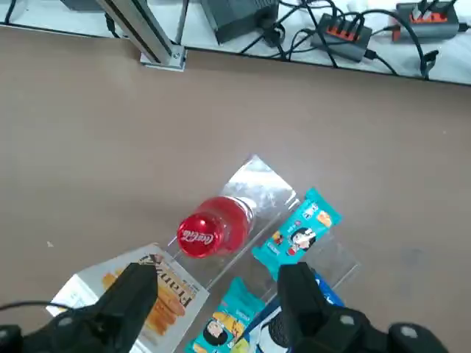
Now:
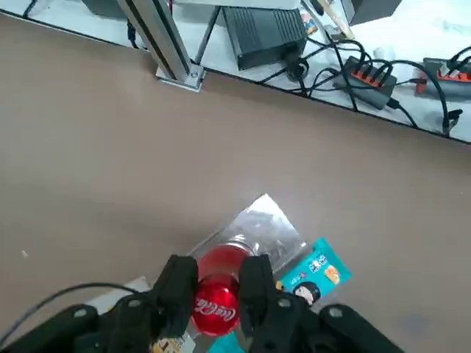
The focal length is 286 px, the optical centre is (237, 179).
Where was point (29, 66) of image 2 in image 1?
[20, 71]
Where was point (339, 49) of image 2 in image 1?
[312, 8]
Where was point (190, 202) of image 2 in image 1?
[191, 176]
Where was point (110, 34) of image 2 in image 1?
[90, 28]
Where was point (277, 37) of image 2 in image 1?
[250, 5]
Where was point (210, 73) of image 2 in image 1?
[191, 51]
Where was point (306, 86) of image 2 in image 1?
[284, 50]
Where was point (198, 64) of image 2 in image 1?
[178, 44]
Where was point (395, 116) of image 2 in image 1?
[374, 66]
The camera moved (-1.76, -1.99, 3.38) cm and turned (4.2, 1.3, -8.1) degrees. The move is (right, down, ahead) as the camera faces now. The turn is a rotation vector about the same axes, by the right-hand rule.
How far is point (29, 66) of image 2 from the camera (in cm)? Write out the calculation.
In image 1: (20, 71)
Lens distortion: small
Corrected for the turn = (20, 71) rotated by (-4.2, -1.3, 8.1) degrees = (32, 63)
Parallax in x = 32 - 29 = 3 px, too small to triangulate
Estimated depth ~ 54.4 cm
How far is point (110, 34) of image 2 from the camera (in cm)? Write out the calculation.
In image 1: (90, 28)
Lens distortion: small
Corrected for the turn = (90, 28) rotated by (-4.2, -1.3, 8.1) degrees = (108, 34)
Parallax in x = 108 - 110 = -2 px, too small to triangulate
Estimated depth ~ 54.5 cm
